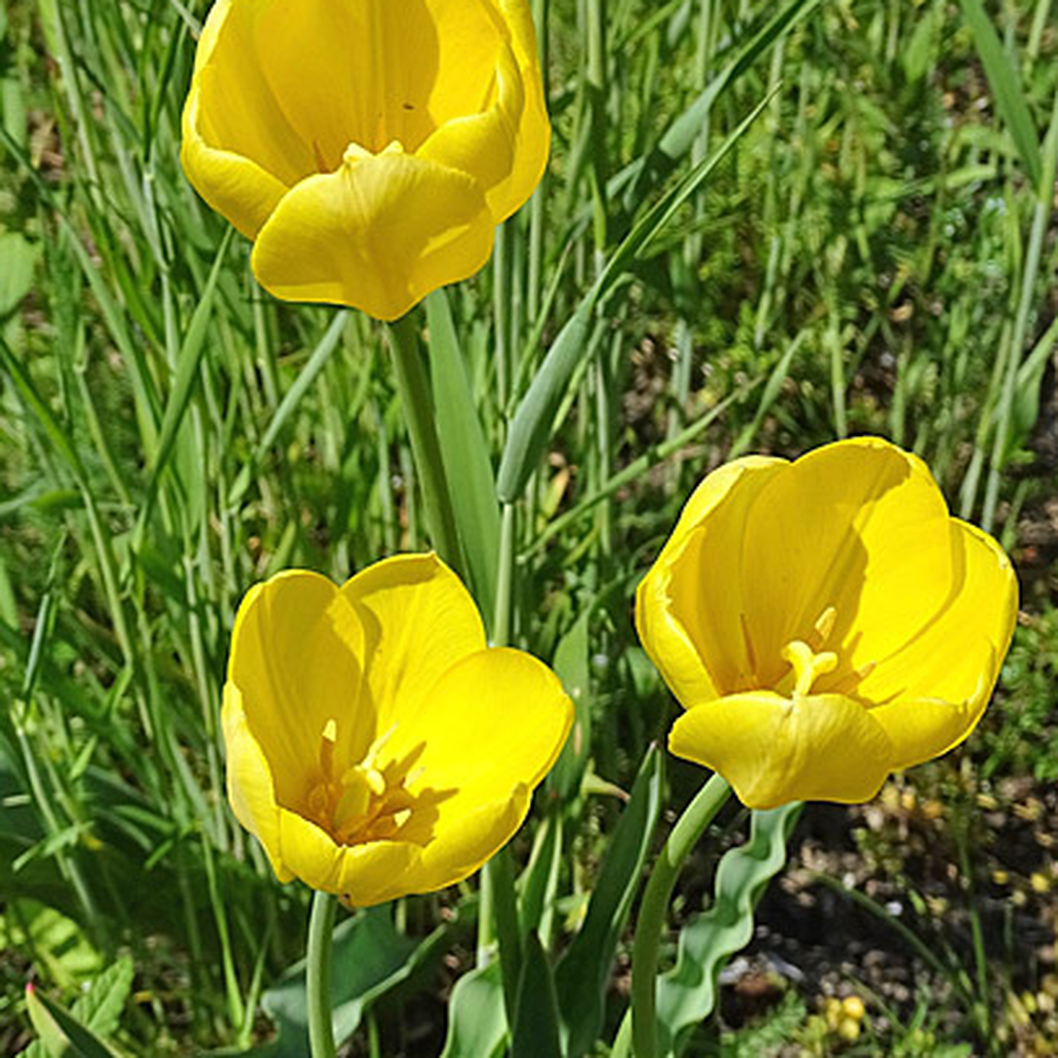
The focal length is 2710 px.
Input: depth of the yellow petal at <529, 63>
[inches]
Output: 19.2 inches.
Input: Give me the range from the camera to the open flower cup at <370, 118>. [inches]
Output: 20.8 inches.
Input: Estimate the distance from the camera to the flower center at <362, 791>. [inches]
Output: 20.1 inches.
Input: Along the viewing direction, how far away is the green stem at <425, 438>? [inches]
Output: 19.2 inches.
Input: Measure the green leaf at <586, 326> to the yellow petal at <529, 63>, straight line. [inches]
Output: 2.5 inches.
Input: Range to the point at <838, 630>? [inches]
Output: 20.5 inches.
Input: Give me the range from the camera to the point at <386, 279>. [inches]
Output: 18.6 inches.
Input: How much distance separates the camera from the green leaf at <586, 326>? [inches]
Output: 20.9 inches.
